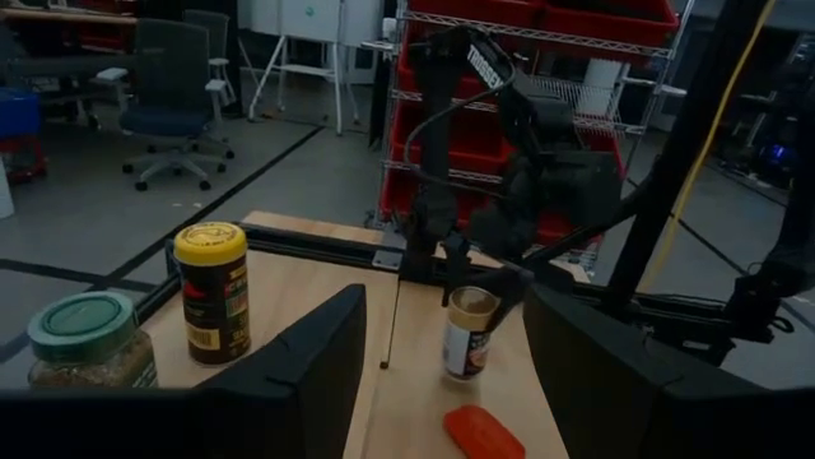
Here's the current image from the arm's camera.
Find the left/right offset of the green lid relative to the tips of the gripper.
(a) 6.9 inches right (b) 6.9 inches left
(b) 6.9 inches left
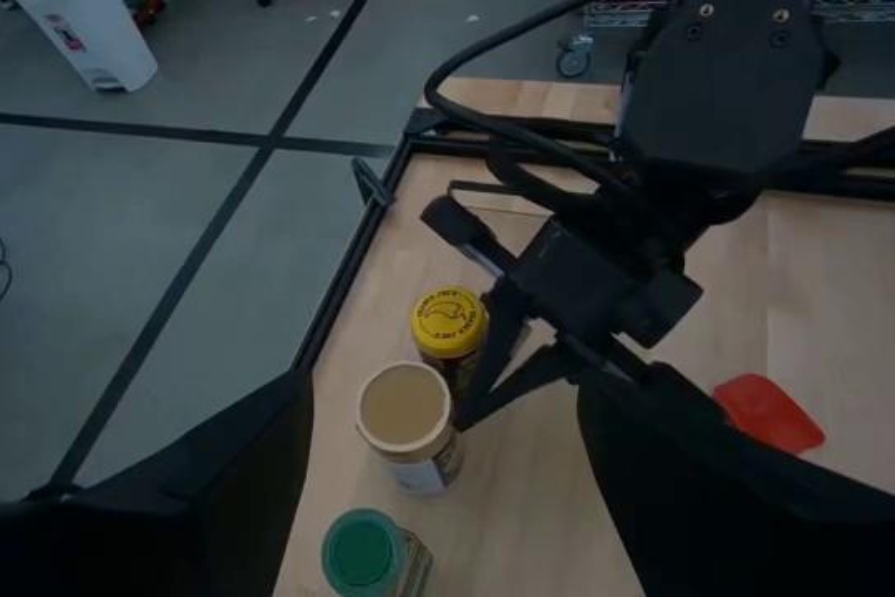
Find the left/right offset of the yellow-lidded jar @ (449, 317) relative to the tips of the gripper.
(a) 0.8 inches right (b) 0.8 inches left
(a) 0.8 inches right
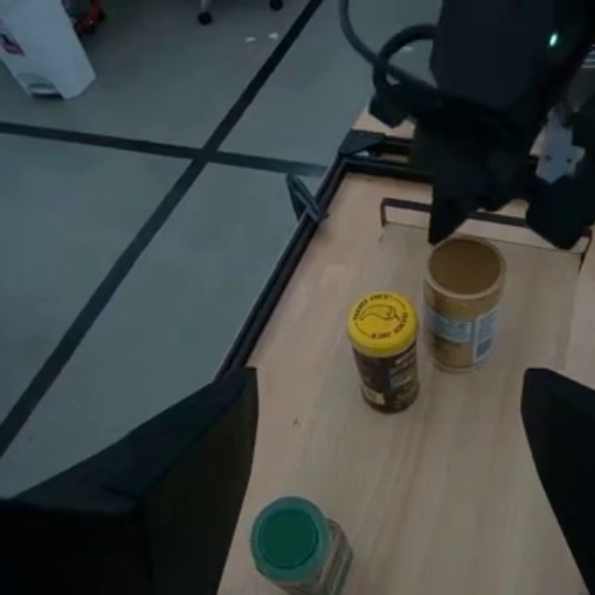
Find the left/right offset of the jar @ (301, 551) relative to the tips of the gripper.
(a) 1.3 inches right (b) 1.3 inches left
(b) 1.3 inches left
